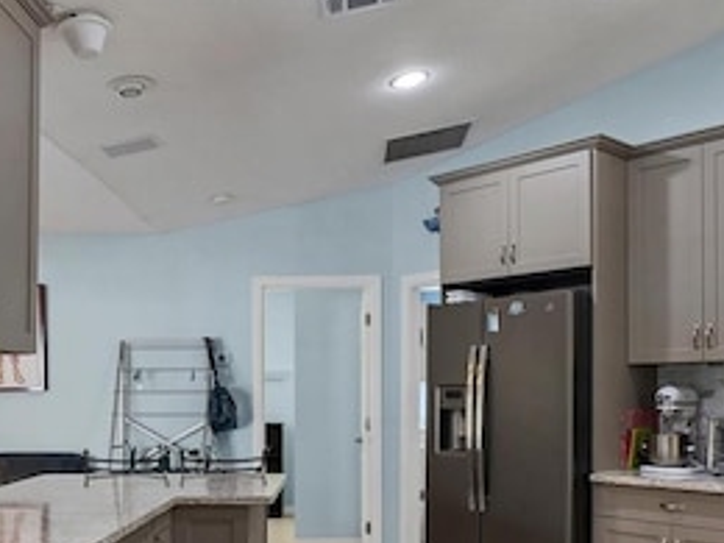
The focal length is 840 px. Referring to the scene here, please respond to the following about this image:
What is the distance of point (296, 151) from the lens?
472 centimetres

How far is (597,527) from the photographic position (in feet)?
12.2

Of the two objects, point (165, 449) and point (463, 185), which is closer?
point (463, 185)

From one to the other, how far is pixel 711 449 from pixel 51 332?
16.1 feet

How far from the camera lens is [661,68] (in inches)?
181

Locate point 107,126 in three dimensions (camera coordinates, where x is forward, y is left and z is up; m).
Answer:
(3.79, 1.12, 0.61)

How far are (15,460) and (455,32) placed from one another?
481 centimetres

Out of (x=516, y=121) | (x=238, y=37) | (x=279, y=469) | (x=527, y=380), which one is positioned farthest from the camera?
(x=279, y=469)

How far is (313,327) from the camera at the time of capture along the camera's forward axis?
21.1 feet

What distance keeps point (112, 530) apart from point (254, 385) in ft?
12.5

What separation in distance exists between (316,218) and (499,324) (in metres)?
2.33

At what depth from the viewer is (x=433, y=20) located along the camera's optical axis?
335 cm

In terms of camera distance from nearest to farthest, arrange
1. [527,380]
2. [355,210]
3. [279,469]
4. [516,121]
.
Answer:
[527,380] → [516,121] → [355,210] → [279,469]

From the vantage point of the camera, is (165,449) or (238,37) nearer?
(238,37)

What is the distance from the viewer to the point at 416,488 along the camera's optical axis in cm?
546

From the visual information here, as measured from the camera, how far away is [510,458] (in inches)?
156

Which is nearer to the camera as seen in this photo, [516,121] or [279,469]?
[516,121]

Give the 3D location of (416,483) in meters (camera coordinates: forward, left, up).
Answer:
(5.46, -0.36, -1.42)

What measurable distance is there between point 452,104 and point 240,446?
124 inches

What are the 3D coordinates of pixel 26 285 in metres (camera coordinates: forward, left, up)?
(2.56, 1.02, -0.05)

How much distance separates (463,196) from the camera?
455 centimetres

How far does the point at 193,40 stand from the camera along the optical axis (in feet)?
9.97

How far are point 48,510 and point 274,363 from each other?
647 centimetres
